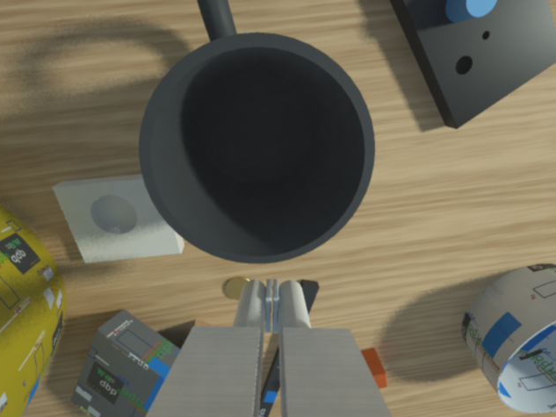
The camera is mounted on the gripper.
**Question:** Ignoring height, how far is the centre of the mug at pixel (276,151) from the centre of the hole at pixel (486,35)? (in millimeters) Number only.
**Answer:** 136

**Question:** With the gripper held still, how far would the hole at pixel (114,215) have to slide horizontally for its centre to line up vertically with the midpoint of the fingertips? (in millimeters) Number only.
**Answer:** 98

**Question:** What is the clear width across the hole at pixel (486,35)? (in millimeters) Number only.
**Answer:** 4

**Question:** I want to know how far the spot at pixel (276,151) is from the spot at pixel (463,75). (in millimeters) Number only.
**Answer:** 115

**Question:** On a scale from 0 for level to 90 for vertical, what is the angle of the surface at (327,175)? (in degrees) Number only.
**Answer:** 87

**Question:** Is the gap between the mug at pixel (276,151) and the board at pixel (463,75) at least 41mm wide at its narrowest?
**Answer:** Yes.

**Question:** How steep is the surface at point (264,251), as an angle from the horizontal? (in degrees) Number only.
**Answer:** 89

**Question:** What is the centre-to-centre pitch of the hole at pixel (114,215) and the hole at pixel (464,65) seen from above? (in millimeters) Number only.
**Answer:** 228

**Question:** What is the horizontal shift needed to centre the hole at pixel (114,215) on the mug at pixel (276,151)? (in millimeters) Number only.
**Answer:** 106

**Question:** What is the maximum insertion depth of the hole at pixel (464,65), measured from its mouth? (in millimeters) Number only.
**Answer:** 5

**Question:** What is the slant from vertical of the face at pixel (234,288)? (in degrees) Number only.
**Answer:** 90

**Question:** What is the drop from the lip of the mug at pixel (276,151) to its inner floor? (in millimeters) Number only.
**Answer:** 76

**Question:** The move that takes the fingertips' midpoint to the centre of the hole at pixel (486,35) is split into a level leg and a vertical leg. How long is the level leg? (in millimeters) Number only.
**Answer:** 169

